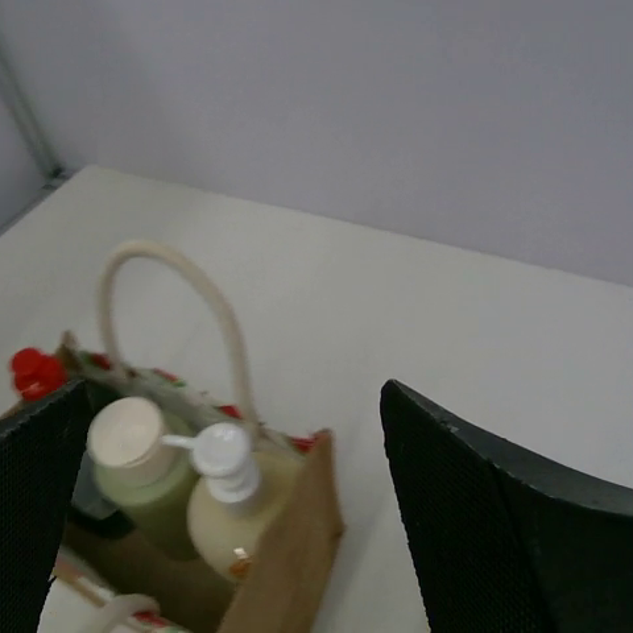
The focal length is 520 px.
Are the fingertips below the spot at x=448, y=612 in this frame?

no

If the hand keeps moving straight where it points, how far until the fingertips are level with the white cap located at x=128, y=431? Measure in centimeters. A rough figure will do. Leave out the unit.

7

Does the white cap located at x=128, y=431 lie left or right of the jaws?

left

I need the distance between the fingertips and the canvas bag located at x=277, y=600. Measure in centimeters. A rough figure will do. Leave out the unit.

21

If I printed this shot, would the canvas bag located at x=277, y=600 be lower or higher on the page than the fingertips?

lower

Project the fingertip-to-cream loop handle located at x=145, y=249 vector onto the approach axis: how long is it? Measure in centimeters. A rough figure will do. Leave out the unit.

13

